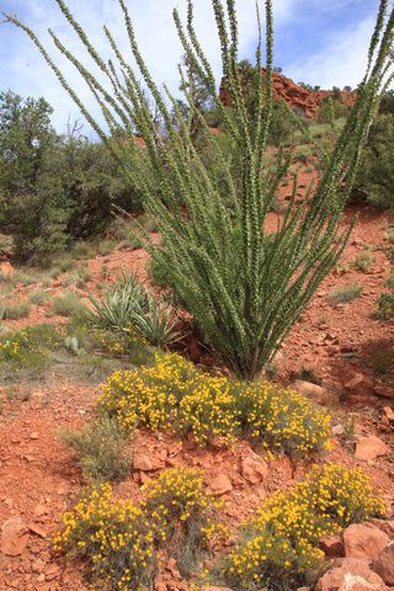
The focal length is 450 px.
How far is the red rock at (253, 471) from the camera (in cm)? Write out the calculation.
Opposite edges: (253, 455), (253, 484)
Physical size ≈ 22.6 cm
Size in pixels = 484 − 455 = 29 px
Distance from the camera = focal length × physical size ÷ size in pixels = 450 × 22.6 ÷ 29 = 350.7 cm
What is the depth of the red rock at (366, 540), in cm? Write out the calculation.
Opposite edges: (342, 541), (389, 541)
Physical size ≈ 28.5 cm
Size in pixels = 389 − 342 = 47 px
Distance from the camera = focal length × physical size ÷ size in pixels = 450 × 28.5 ÷ 47 = 272.9 cm
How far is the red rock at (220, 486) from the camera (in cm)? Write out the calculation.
Opposite edges: (210, 490), (230, 480)
Physical size ≈ 16.3 cm
Size in pixels = √((230 − 210)² + (490 − 480)²) = 22 px
Distance from the camera = focal length × physical size ÷ size in pixels = 450 × 16.3 ÷ 22 = 333.4 cm
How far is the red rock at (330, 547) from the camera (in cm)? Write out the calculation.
Opposite edges: (320, 546), (344, 546)
Physical size ≈ 15.0 cm
Size in pixels = 344 − 320 = 24 px
Distance from the camera = focal length × physical size ÷ size in pixels = 450 × 15.0 ÷ 24 = 281.2 cm
